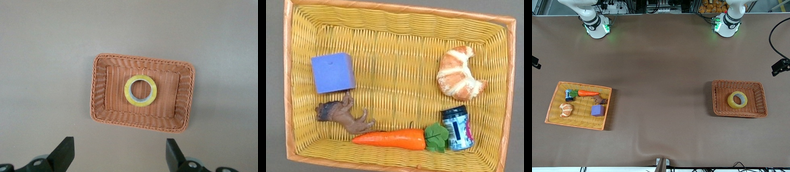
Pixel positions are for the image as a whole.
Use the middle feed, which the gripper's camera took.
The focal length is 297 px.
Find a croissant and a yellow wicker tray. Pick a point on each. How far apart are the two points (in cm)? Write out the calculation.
Croissant: pixel (459, 73), depth: about 51.9 cm
Yellow wicker tray: pixel (399, 170), depth: about 52.5 cm
Offset across the image: about 20.0 cm
Depth offset = 52.5 - 51.9 = 0.6 cm
Straight-line distance = sqrt(offset across the image^2 + depth offset^2) = sqrt(20.0^2 + 0.6^2) = 20.0 cm
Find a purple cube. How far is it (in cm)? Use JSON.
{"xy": [332, 73], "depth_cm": 49.7}
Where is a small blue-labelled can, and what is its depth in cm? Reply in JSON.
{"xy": [457, 128], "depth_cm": 53.5}
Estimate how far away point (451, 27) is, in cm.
51.5
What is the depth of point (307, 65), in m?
0.530
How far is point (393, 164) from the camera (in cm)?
52.9
